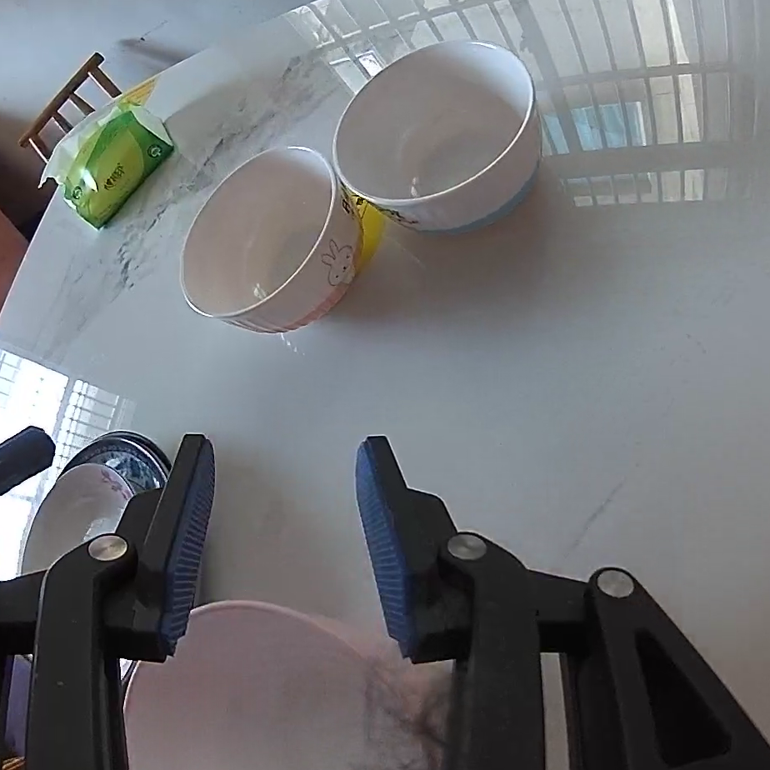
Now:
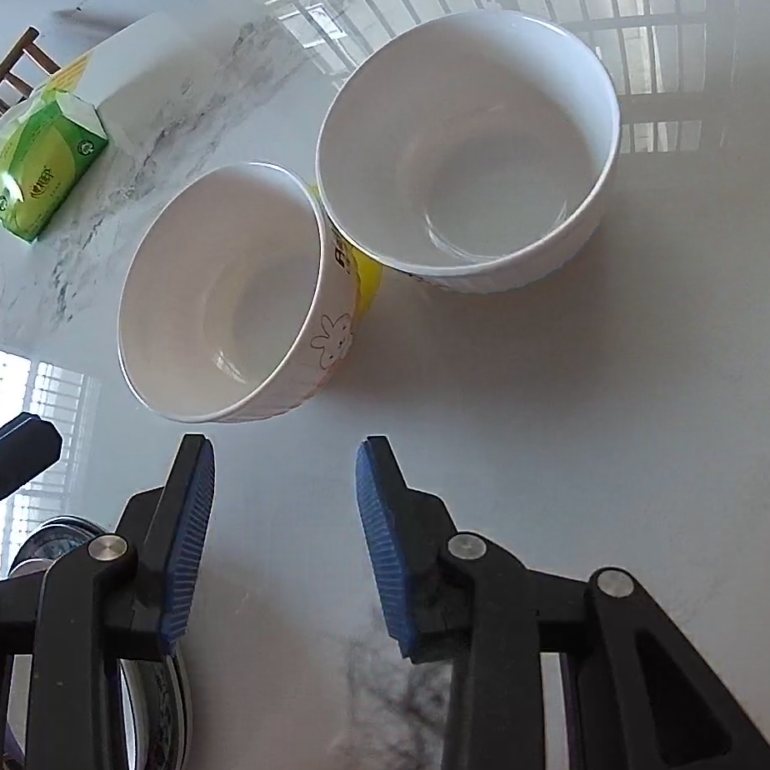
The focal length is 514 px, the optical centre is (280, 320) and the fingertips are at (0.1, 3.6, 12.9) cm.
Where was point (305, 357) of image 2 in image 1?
[316, 270]
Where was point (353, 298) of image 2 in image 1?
[356, 238]
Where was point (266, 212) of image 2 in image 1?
[298, 185]
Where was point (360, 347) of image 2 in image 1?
[361, 287]
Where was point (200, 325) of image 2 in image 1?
[244, 266]
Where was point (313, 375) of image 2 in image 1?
[322, 288]
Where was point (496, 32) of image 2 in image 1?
[476, 57]
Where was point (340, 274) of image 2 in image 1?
[346, 218]
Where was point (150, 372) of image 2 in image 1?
[203, 295]
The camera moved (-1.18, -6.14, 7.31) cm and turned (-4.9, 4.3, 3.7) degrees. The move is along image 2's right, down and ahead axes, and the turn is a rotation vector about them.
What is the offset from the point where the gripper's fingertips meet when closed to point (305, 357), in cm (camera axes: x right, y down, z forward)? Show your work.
In image 1: (316, 270)
Lens distortion: small
Without the rotation = (316, 270) rotated by (4.9, -4.3, -3.7) degrees = (273, 224)
Parallax in y = 224 - 357 = -133 px
Pixels from centre = 224 - 320 = -96 px
Depth = (focal length · move down - pixels from centre · move ahead) / parallax = (514 · (-6.14) - (-96) · 7.31) / (-133) = (-3155.96 - (-701.76)) / (-133) = -2454.2 / (-133) = 18.5 cm
Right of the camera = (x - centre x) · depth / focal length = (305 - 280) · 18.5 / 514 = 0.9 cm
Down from the camera = (y - centre y) · depth / focal length = (357 - 320) · 18.5 / 514 = 1.3 cm
Offset = (right, down, depth) - fingertips = (0.9, 1.3, 18.5) - (0.1, 3.6, 12.9) = (0.8, -2.3, 5.6) cm
Would closing now pinch that exact spot? no
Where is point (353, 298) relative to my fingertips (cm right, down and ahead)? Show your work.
In image 1: (356, 238)
Lens distortion: small
Without the rotation = (356, 238) rotated by (4.9, -4.3, -3.7) degrees = (311, 189)
Parallax in y = 189 - 298 = -109 px
Pixels from centre = 189 - 320 = -131 px
Depth = (focal length · move down - pixels from centre · move ahead) / parallax = (514 · (-6.14) - (-131) · 7.31) / (-109) = (-3155.96 - (-957.61)) / (-109) = -2198.35 / (-109) = 20.2 cm
Right of the camera = (x - centre x) · depth / focal length = (353 - 280) · 20.2 / 514 = 2.9 cm
Down from the camera = (y - centre y) · depth / focal length = (298 - 320) · 20.2 / 514 = -0.9 cm
Offset = (right, down, depth) - fingertips = (2.9, -0.9, 20.2) - (0.1, 3.6, 12.9) = (2.8, -4.5, 7.3) cm
Would closing now pinch that exact spot? no
